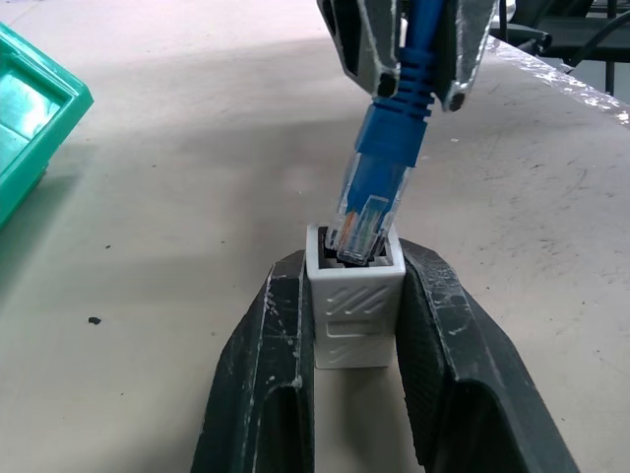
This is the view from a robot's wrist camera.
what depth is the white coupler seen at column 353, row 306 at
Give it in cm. 8.2cm
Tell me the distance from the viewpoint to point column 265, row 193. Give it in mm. 140mm
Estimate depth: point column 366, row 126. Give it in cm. 7.3cm
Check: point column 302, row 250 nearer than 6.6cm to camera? no
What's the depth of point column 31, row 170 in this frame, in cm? 12.6cm
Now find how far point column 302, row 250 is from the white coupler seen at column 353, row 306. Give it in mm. 16mm
